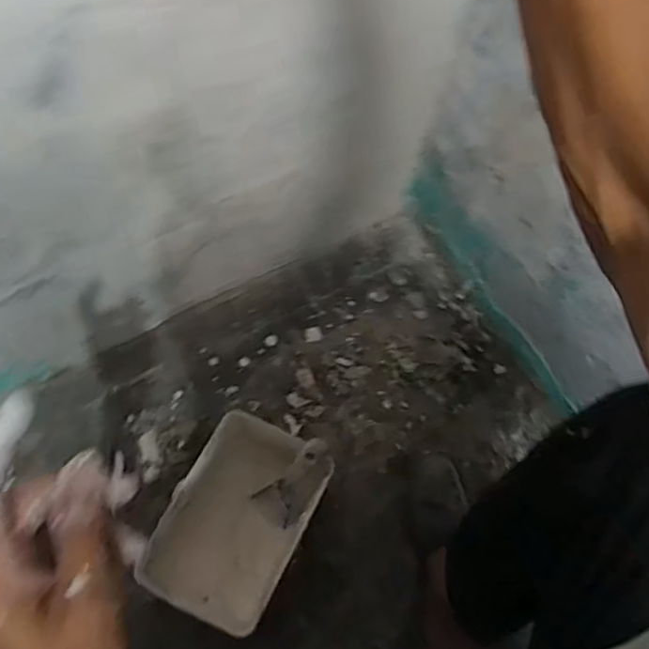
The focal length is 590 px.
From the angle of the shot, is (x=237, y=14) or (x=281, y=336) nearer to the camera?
(x=237, y=14)

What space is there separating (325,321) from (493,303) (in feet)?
0.927

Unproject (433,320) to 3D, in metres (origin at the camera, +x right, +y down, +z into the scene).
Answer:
(0.191, -0.007, 1.028)

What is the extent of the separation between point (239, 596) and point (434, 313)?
1.794 ft

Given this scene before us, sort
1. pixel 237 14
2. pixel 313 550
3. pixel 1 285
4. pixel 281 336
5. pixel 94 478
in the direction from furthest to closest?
pixel 281 336
pixel 313 550
pixel 1 285
pixel 237 14
pixel 94 478

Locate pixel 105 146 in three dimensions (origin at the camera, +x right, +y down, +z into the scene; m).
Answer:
(-0.226, -0.184, 0.600)

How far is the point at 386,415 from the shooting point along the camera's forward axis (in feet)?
3.110

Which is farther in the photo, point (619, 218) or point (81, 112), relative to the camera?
point (81, 112)

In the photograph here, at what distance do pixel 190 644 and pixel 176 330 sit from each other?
45.3 cm

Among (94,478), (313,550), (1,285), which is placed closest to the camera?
(94,478)

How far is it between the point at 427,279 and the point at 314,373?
0.273 m

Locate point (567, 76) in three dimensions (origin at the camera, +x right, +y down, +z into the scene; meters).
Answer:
(0.135, -0.137, 0.323)

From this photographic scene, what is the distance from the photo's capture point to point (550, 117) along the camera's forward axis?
0.347 meters

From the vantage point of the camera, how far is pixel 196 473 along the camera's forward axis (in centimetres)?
78.2

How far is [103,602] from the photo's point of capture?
292 millimetres

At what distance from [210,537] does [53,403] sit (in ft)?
1.107

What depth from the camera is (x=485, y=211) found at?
2.918ft

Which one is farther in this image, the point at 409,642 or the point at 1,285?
the point at 409,642

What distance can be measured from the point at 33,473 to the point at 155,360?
0.240 metres

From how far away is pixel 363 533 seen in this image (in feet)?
2.862

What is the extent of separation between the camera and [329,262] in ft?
3.454

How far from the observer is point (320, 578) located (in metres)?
0.848

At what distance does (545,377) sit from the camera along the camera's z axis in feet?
3.065
